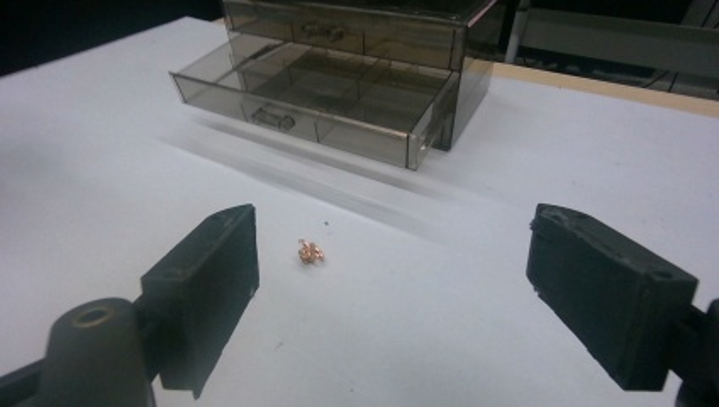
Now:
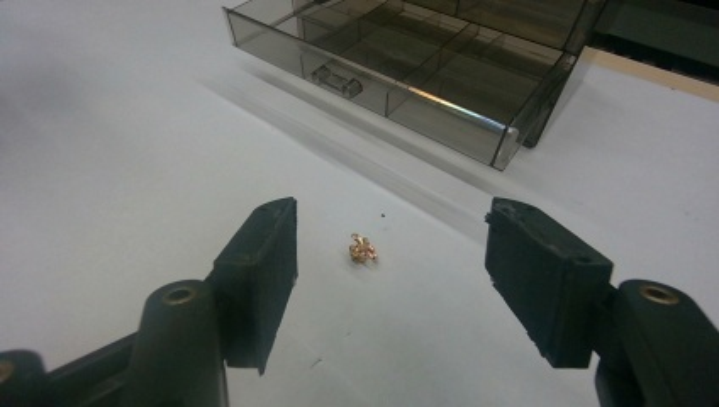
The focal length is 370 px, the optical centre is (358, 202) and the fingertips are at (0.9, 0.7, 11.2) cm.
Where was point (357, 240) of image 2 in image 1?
[304, 244]
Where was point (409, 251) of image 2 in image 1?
[351, 248]
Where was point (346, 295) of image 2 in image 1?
[299, 290]
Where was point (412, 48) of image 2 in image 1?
[336, 84]
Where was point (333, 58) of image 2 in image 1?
[267, 101]
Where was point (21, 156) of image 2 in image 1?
out of view
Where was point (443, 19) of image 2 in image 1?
[362, 57]
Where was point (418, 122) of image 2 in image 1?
[344, 143]
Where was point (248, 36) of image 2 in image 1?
[194, 93]
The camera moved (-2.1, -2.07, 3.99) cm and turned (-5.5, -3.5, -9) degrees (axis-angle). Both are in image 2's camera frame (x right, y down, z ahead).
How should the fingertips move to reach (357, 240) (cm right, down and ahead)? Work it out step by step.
In image 1: (304, 244)
Lens distortion: small
Without the rotation = (304, 244) rotated by (5.5, 3.5, 9) degrees = (324, 201)
Shift in y = 201 − 240 = -39 px
Pixels from centre = 201 − 202 = -1 px
Depth = (focal length × move down − pixels from centre × move ahead) / shift = (370 × (-2.07) − (-1) × 3.99) / (-39) = (-765.9 − (-3.99)) / (-39) = -761.91 / (-39) = 19.5 cm
Right of the camera = (x − centre x) × depth / focal length = (357 − 358) × 19.5 / 370 = -0.1 cm
Down from the camera = (y − centre y) × depth / focal length = (240 − 202) × 19.5 / 370 = 2.0 cm
Offset = (right, down, depth) − fingertips = (-0.1, 2.0, 19.5) − (0.9, 0.7, 11.2) = (-1.0, 1.3, 8.3) cm
Between the fingers? no
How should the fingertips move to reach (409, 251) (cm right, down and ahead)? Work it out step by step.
In image 1: (351, 248)
Lens distortion: small
Without the rotation = (351, 248) rotated by (5.5, 3.5, 9) degrees = (369, 213)
Shift in x = 369 − 409 = -40 px
Pixels from centre = 369 − 358 = 11 px
Depth = (focal length × move right − pixels from centre × move ahead) / shift = (370 × (-2.1) − 11 × 3.99) / (-40) = (-777 − 43.89) / (-40) = -820.89 / (-40) = 20.5 cm
Right of the camera = (x − centre x) × depth / focal length = (409 − 358) × 20.5 / 370 = 2.8 cm
Down from the camera = (y − centre y) × depth / focal length = (251 − 202) × 20.5 / 370 = 2.7 cm
Offset = (right, down, depth) − fingertips = (2.8, 2.7, 20.5) − (0.9, 0.7, 11.2) = (1.9, 2.0, 9.3) cm
Between the fingers? no
